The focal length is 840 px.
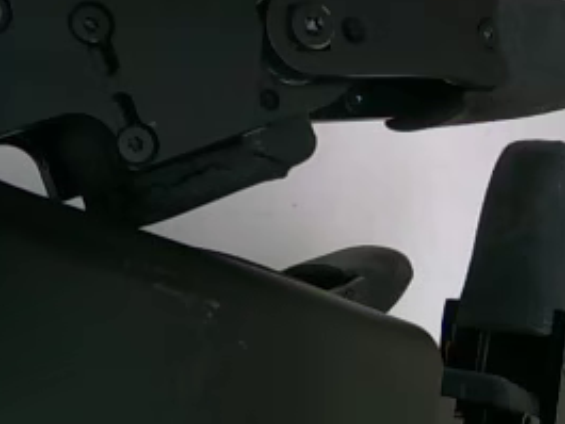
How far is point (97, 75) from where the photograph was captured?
7.8cm

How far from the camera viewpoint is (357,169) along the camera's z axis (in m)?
0.31

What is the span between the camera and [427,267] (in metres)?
0.35

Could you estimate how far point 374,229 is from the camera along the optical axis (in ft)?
1.06

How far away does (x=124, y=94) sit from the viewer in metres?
0.08

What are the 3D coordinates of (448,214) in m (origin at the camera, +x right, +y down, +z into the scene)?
(0.074, 0.001, 0.368)

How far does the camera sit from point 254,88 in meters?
0.09

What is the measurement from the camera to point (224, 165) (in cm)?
8.9

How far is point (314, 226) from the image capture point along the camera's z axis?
296 mm

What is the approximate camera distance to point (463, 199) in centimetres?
37.8

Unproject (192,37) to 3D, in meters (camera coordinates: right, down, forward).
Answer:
(-0.009, -0.017, 0.083)
